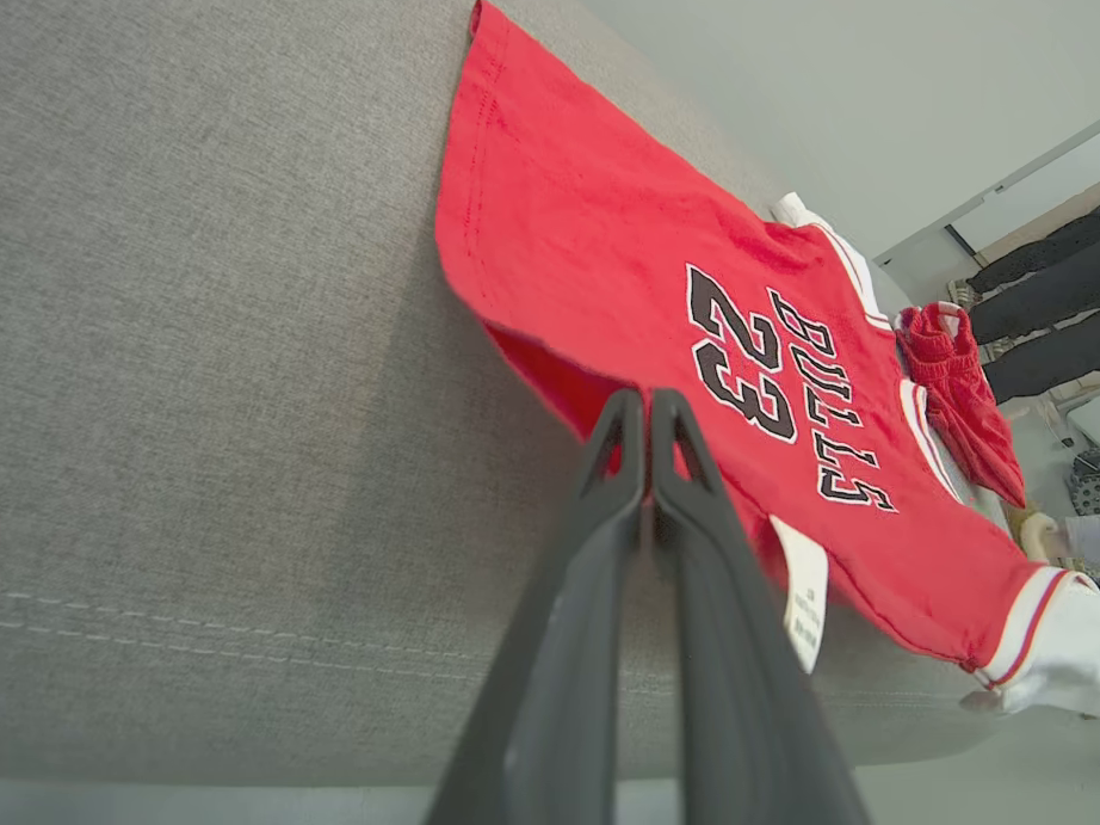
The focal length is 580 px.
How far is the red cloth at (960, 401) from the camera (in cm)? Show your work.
True span ≈ 17.6 cm
Edge pixels: (925, 307), (995, 491)
Apparent span = √((995 − 925)² + (491 − 307)²) = 197 px
Distance = focal length × true span ÷ apparent span = 580 × 17.6 ÷ 197 = 51.8 cm
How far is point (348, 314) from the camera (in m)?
0.189
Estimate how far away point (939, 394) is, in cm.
48.9
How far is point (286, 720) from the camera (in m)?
0.180
